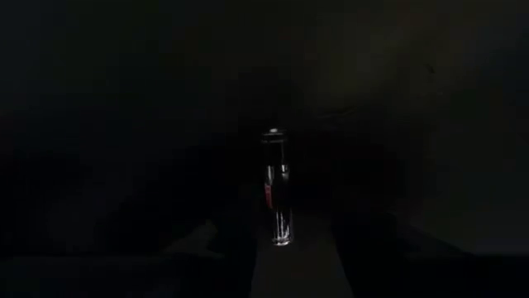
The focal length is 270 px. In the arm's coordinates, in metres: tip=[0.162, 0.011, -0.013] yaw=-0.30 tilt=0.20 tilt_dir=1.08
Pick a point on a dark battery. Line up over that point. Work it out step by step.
Dark battery: pixel (278, 194)
Where the gripper would land: (291, 197)
Error right in the picture ≈ -0.005 m
Error up in the picture ≈ 0.003 m
Picture right, in the arm's axes = (cos(yaw), sin(yaw)) = (cos(-0.30), sin(-0.30)) = (0.955, -0.296)
Picture up, in the arm's axes = (-sin(yaw), cos(yaw)) = (0.296, 0.955)
Move = error right × picture right + error up × picture up = -0.005 × (0.955, -0.296) + 0.003 × (0.296, 0.955) = (-0.004, 0.004) m
Target = tip + move = (0.162, 0.011) + (-0.004, 0.004) = (0.158, 0.015) m
Distance to move = √((-0.004)² + 0.004²) = 0.006 m
Lined up to begin with (within 0.02 m)? 0.006 < 0.02, so yes
